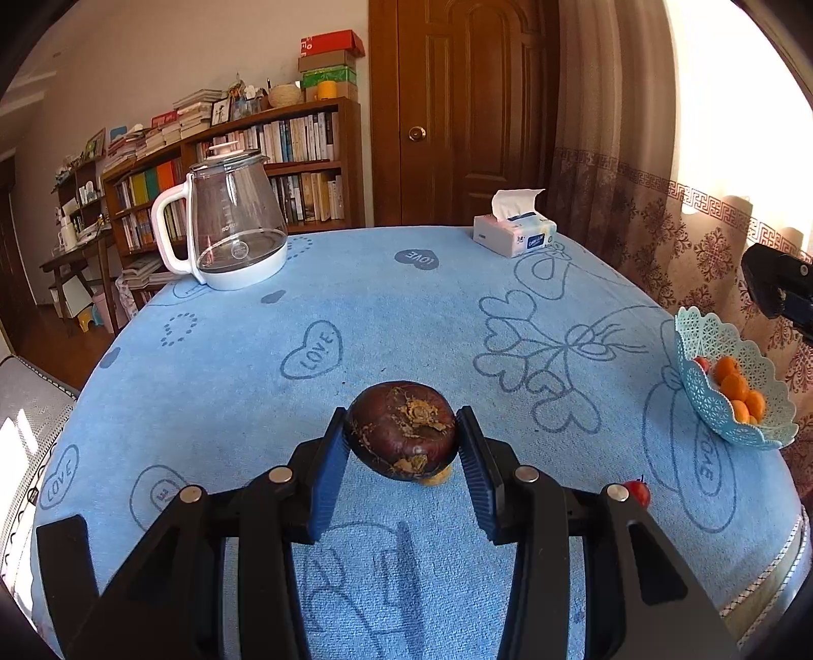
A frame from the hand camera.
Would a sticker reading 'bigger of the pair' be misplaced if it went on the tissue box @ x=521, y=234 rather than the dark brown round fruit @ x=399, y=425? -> no
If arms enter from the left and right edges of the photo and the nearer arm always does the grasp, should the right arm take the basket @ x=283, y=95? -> no
